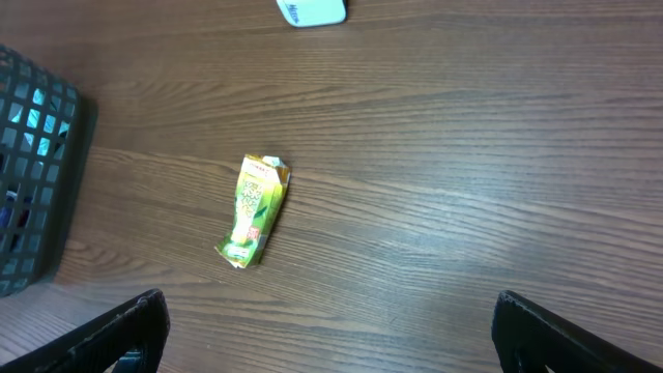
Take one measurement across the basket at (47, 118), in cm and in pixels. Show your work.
Actual size ~ 32.7 cm
Edges: (47, 72), (47, 277)
Apparent size = 277 - 72 = 205 px
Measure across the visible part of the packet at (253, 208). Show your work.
Actual size ~ 14.1 cm
Edges: (235, 267), (270, 156)
Apparent size = sqrt((270 - 235)**2 + (267 - 156)**2) = 116 px
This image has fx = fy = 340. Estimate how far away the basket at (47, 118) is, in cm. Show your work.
Distance from the camera = focal length * actual size / apparent size = 340 * 32.7 / 205 = 54.2 cm
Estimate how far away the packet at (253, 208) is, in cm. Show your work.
Distance from the camera = focal length * actual size / apparent size = 340 * 14.1 / 116 = 41.3 cm
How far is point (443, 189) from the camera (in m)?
0.376
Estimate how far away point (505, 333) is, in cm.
8.9
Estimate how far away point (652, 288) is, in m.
0.299
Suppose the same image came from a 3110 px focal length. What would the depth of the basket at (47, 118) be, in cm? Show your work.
Distance from the camera = focal length * actual size / apparent size = 3110 * 32.7 / 205 = 496.1 cm
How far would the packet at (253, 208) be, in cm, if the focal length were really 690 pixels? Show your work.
Distance from the camera = focal length * actual size / apparent size = 690 * 14.1 / 116 = 83.9 cm
